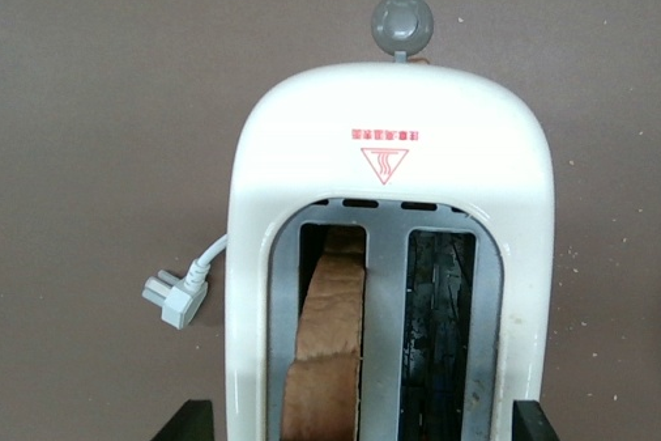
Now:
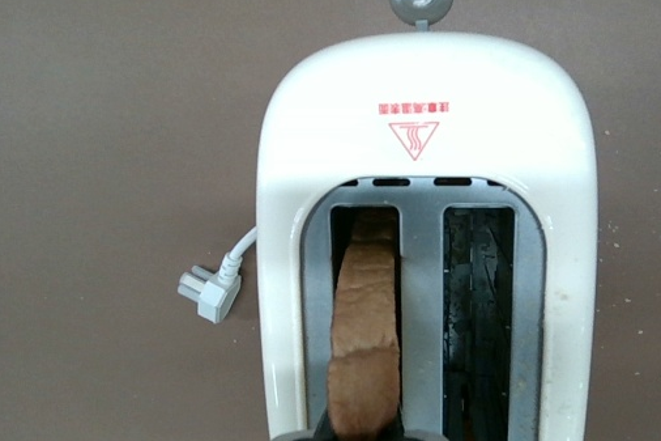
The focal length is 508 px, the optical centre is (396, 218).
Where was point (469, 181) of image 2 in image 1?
[434, 206]
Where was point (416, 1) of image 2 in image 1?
[396, 33]
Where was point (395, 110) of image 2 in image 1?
[367, 136]
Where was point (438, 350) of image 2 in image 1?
[397, 365]
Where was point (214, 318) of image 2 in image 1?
[178, 324]
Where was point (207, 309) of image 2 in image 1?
[171, 314]
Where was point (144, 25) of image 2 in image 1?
[125, 28]
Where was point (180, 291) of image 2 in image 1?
[145, 295]
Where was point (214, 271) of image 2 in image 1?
[181, 277]
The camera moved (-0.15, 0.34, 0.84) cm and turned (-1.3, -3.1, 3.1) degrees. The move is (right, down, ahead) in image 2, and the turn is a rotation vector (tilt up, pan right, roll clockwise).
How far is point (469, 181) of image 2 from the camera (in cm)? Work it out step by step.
Same point in image 1: (434, 206)
Lens distortion: small
With the camera's turn undone = (434, 206) rotated by (1.3, 3.1, -3.1) degrees = (461, 192)
Shift in y = 192 − 181 = 11 px
Pixels from centre = 192 − 218 = -26 px
Depth = (focal length × move down − pixels from centre × move ahead) / shift = (508 × 0.34 − (-26) × 0.84) / 11 = (172.72 − (-21.84)) / 11 = 194.56 / 11 = 17.7 cm
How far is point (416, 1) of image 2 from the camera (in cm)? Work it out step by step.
Same point in image 1: (396, 33)
Lens distortion: small
With the camera's turn undone = (396, 33) rotated by (1.3, 3.1, -3.1) degrees = (413, 19)
Shift in y = 19 − 1 = 18 px
Pixels from centre = 19 − 218 = -199 px
Depth = (focal length × move down − pixels from centre × move ahead) / shift = (508 × 0.34 − (-199) × 0.84) / 18 = (172.72 − (-167.16)) / 18 = 339.88 / 18 = 18.9 cm
